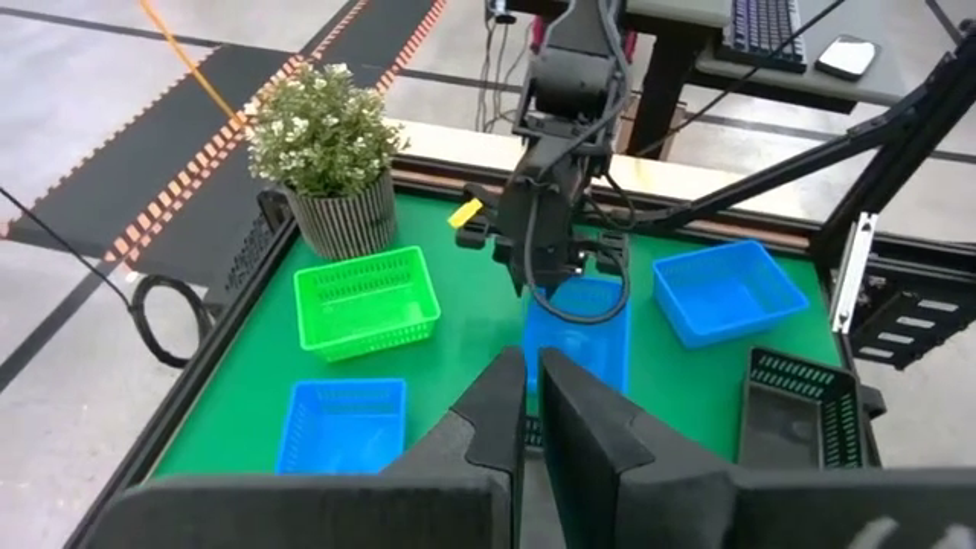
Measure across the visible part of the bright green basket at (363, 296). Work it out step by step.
Actual size ~ 11.3 cm
Edge pixels: (355, 259), (375, 349)
Size in pixels = sqrt((375 - 355)**2 + (349 - 259)**2) = 92 px
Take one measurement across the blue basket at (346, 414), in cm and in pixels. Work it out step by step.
Actual size ~ 11.6 cm
Edge pixels: (285, 427), (404, 427)
Size in pixels = 404 - 285 = 119 px
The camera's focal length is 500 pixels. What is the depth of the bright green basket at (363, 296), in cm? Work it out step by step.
Depth = focal length * actual size / size in pixels = 500 * 11.3 / 92 = 61.4 cm
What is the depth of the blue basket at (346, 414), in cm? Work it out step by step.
Depth = focal length * actual size / size in pixels = 500 * 11.6 / 119 = 48.7 cm
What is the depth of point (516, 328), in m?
0.60
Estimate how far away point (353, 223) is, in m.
0.60
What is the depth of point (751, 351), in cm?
53.9
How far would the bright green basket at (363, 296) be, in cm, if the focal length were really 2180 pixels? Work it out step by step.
Depth = focal length * actual size / size in pixels = 2180 * 11.3 / 92 = 267.8 cm
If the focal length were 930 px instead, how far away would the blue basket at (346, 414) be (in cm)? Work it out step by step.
Depth = focal length * actual size / size in pixels = 930 * 11.6 / 119 = 90.7 cm
